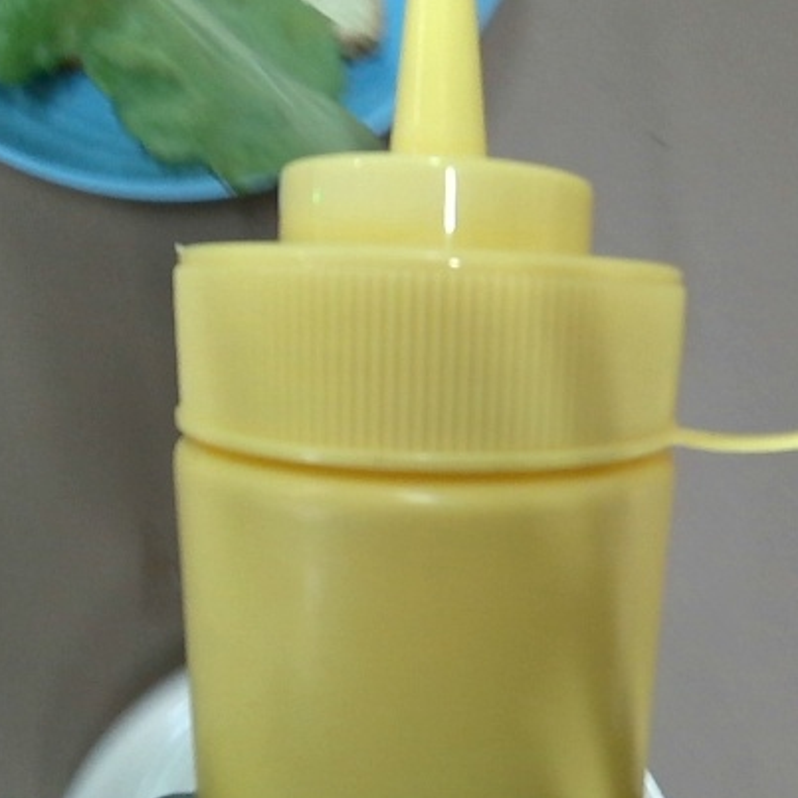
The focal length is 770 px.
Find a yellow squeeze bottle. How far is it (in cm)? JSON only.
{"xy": [428, 391], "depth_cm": 6.5}
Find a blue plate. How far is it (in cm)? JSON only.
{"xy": [54, 129], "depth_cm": 21.4}
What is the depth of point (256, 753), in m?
0.077
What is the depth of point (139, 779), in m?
0.237
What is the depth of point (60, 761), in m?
0.247
